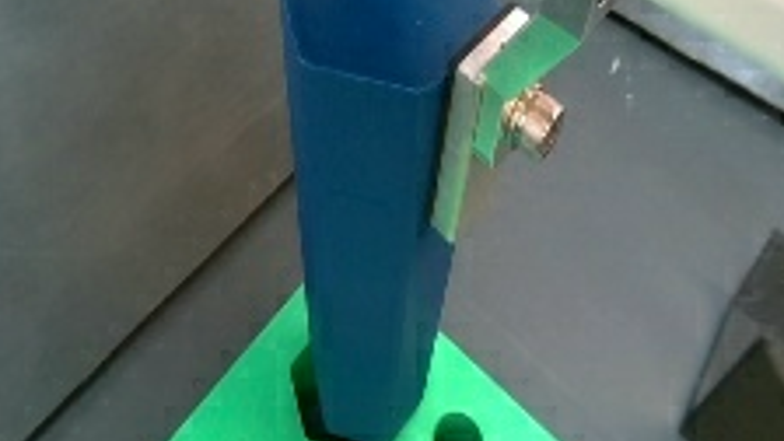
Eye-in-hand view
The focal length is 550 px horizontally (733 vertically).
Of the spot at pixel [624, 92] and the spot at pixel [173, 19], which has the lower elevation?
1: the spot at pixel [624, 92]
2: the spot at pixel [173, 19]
1
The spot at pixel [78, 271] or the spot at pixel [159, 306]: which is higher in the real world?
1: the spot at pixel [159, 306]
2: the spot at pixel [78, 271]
2
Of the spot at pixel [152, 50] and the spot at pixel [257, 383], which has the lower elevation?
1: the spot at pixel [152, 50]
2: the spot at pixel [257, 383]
2
